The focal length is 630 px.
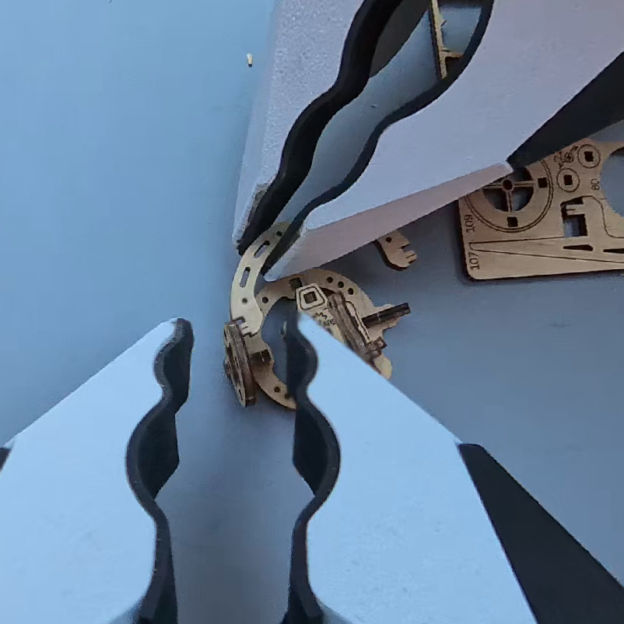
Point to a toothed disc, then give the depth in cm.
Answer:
(240,360), 15.5 cm

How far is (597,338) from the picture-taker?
0.21 m

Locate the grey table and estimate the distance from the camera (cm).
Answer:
(62, 118), 17.9 cm

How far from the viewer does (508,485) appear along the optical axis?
8.9 centimetres

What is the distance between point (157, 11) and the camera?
0.635ft

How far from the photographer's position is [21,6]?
0.18m

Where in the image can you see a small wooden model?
(341, 320)

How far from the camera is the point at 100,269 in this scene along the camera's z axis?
173 millimetres

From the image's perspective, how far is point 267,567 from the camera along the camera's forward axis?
167 millimetres
